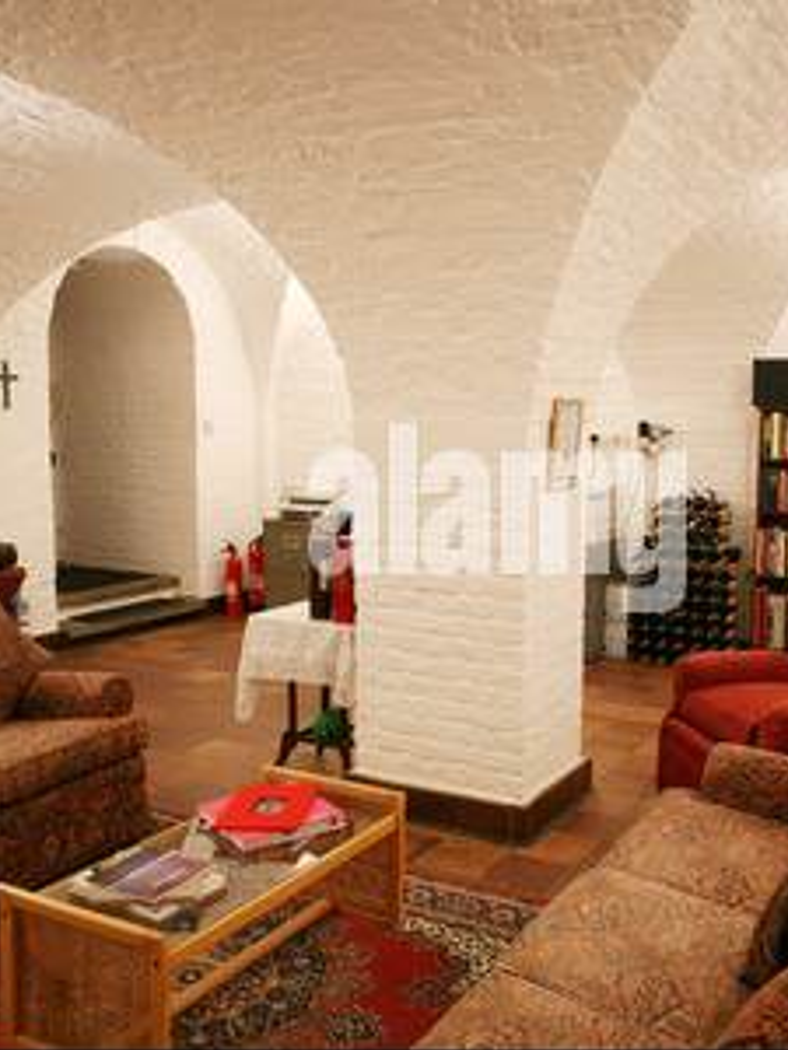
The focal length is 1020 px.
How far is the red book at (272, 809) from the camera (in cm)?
306.2
